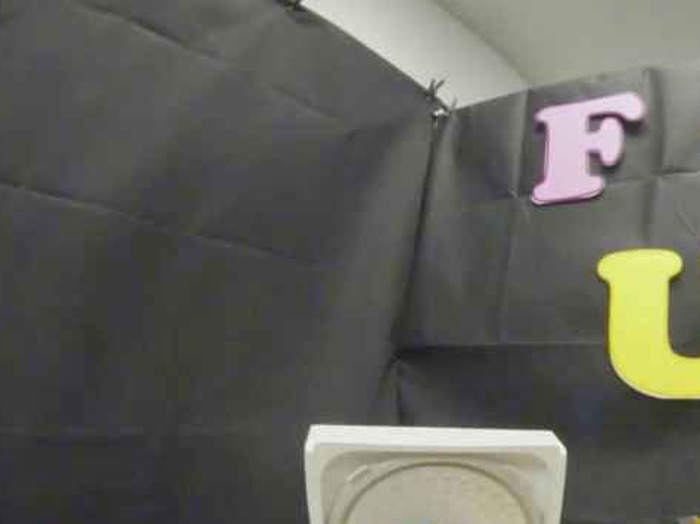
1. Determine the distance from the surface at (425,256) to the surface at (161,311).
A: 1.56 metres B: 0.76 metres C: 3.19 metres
B
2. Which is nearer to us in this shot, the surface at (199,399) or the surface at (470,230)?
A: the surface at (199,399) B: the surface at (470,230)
A
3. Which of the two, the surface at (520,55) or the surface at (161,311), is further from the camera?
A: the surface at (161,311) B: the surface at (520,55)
B
